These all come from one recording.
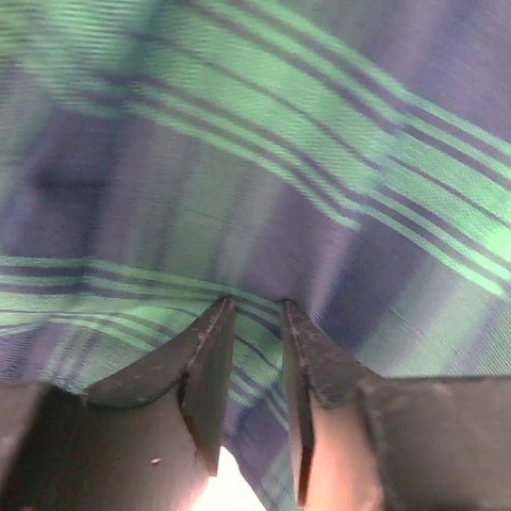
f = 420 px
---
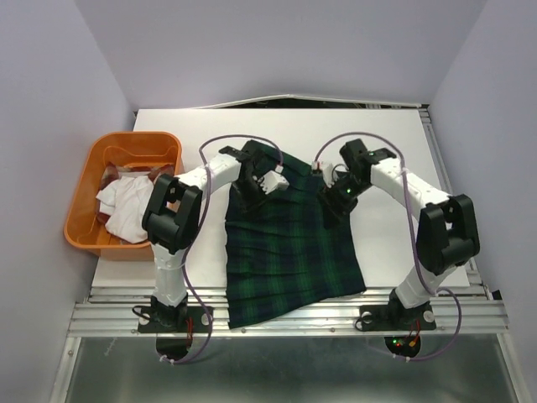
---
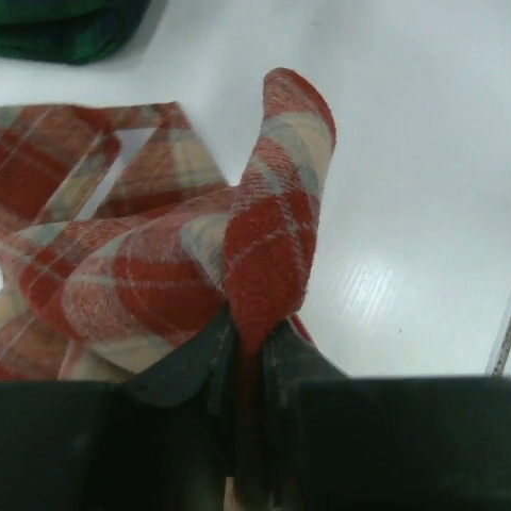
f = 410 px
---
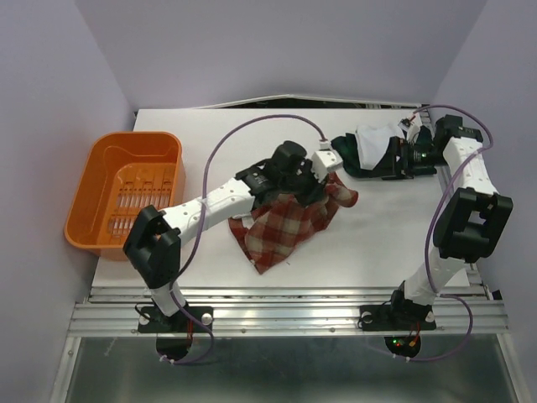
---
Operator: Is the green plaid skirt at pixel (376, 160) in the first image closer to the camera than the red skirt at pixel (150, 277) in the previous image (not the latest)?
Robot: Yes
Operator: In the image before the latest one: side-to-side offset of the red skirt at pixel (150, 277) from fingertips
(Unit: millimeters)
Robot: Left by 48 mm
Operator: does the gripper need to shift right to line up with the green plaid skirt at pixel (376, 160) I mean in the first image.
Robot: Yes
